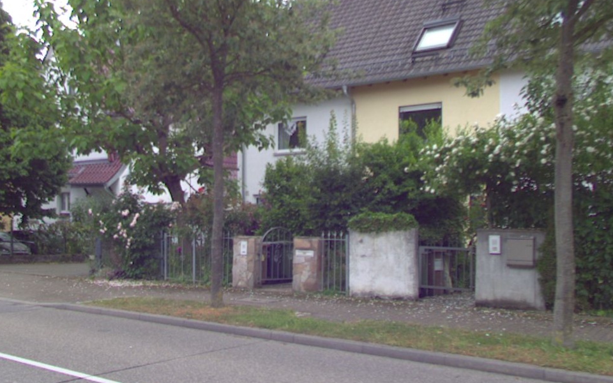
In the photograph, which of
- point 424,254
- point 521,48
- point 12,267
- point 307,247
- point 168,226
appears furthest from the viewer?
point 12,267

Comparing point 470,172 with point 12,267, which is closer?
point 470,172

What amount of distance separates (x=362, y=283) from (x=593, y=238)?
370 centimetres

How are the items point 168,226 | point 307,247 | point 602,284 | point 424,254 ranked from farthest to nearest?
1. point 168,226
2. point 307,247
3. point 424,254
4. point 602,284

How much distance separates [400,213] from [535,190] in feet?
7.04

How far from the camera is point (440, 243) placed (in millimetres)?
13172

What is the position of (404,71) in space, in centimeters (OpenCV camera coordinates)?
(296, -360, 2048)

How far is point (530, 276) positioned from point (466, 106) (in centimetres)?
1062

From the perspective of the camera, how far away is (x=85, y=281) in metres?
15.1

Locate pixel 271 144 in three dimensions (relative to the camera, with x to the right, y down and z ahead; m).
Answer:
(-1.10, -1.37, 19.09)

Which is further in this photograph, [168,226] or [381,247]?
[168,226]

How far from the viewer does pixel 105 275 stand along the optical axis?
50.3ft

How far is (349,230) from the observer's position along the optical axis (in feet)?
40.3

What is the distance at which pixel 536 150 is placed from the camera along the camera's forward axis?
9.56 m

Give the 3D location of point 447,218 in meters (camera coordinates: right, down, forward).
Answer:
(2.74, 0.53, 13.07)

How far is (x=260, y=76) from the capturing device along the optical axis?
32.7 feet

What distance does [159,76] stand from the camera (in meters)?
9.69

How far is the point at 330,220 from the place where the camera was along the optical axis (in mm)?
12454

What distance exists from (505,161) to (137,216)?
899cm

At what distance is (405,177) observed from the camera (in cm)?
1255

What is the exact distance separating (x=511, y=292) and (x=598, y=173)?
2279mm

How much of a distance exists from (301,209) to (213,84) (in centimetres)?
353

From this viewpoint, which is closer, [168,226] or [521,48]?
[521,48]
